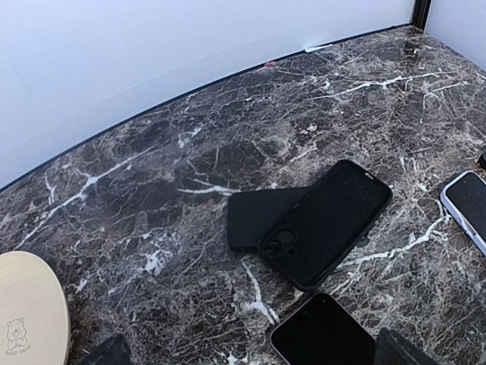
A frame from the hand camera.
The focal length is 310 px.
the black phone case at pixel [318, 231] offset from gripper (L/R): 6.8 cm to the right
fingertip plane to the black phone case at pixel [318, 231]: 19.5 cm
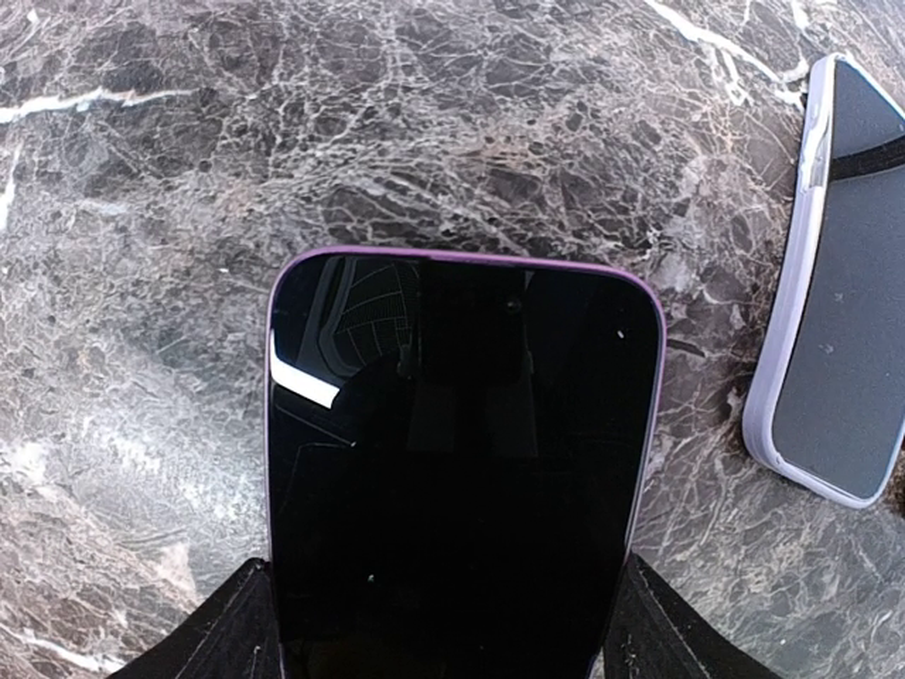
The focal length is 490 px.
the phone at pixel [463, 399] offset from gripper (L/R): 0.4 cm to the right
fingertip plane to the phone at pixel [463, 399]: 2.2 cm
